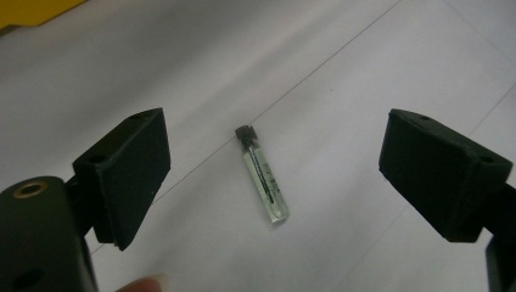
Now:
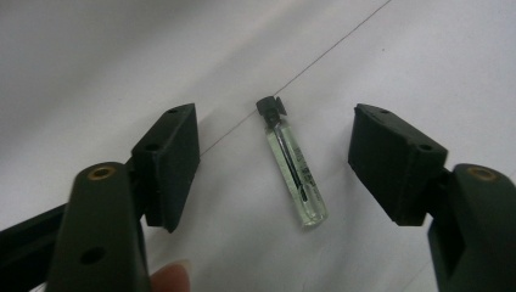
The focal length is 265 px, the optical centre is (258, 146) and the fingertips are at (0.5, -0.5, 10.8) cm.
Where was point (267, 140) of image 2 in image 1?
[243, 158]
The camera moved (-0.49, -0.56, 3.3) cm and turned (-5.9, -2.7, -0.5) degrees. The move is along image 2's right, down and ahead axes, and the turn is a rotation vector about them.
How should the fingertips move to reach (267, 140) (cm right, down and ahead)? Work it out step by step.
Same point in image 1: (243, 158)
Lens distortion: small
Without the rotation = (243, 158) rotated by (5.9, 2.7, 0.5) degrees = (256, 131)
Parallax in x = 256 - 267 = -11 px
Pixels from centre = 256 - 258 = -2 px
Depth = (focal length * move right - pixels from centre * move ahead) / parallax = (265 * (-0.49) - (-2) * 3.3) / (-11) = (-129.85 - (-6.6)) / (-11) = -123.25 / (-11) = 11.2 cm
Right of the camera = (x - centre x) * depth / focal length = (267 - 258) * 11.2 / 265 = 0.4 cm
Down from the camera = (y - centre y) * depth / focal length = (140 - 146) * 11.2 / 265 = -0.3 cm
From the fingertips = (right, down, depth) - fingertips = (0.4, -0.3, 11.2) - (0.5, -0.5, 10.8) = (-0.1, 0.2, 0.4) cm
Would the fingertips close on that exact spot? yes
